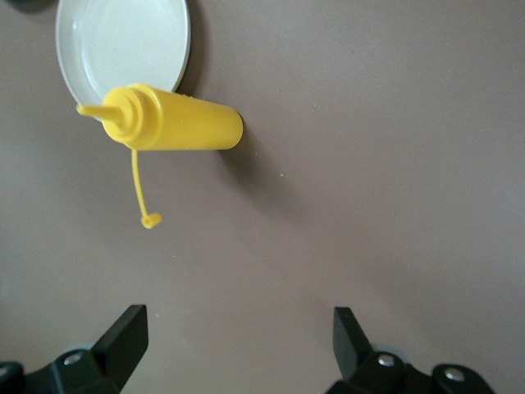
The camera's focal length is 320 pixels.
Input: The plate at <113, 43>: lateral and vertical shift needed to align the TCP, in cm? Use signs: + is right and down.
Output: (-17.2, -22.3)
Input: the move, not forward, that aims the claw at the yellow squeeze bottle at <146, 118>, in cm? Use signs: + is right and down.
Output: (-6.8, -10.7)
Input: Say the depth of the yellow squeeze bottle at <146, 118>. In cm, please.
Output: 21.3
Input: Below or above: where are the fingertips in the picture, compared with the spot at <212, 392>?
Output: above
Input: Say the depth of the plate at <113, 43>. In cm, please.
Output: 38.6
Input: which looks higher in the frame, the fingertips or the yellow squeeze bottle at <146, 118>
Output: the yellow squeeze bottle at <146, 118>
